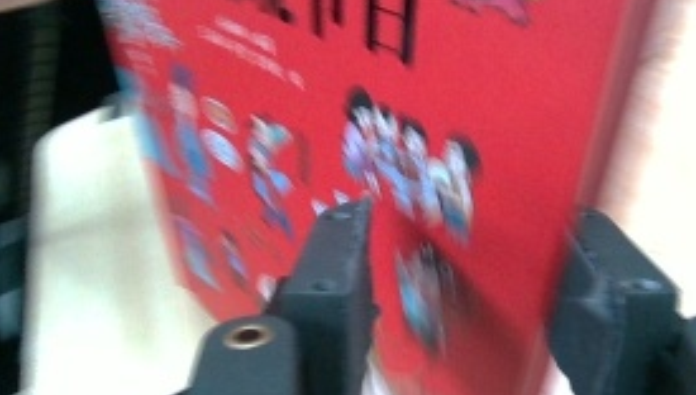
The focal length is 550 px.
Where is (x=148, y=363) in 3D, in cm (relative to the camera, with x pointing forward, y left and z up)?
(33.0, 11.4, -9.6)

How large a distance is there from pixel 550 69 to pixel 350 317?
0.049 m

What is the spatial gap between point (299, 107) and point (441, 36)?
55 mm

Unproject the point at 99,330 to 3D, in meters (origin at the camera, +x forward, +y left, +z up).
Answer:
(0.361, 0.153, -0.083)

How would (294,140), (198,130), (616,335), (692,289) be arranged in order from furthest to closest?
(692,289) → (198,130) → (294,140) → (616,335)

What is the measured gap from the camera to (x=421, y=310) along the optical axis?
0.133 m

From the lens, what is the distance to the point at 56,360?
0.354 meters

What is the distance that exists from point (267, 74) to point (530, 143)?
0.277 ft

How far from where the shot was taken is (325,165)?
0.482ft

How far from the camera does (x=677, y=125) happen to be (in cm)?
32.8

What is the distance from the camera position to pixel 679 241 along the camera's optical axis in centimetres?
27.3

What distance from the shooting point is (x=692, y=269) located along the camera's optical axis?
0.259 meters

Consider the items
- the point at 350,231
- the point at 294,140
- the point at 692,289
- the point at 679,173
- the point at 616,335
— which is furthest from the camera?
the point at 679,173

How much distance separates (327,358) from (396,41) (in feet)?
0.209

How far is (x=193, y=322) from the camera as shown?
339 millimetres

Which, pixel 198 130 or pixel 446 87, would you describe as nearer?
pixel 446 87

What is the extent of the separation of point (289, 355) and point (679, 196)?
0.981 ft

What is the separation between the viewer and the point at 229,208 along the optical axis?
0.213m

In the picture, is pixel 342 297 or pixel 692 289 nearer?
pixel 342 297

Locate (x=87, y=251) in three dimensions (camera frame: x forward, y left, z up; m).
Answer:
(0.420, 0.186, -0.040)

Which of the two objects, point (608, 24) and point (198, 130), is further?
point (198, 130)

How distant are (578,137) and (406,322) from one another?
0.073 m

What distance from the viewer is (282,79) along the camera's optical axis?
0.149 meters
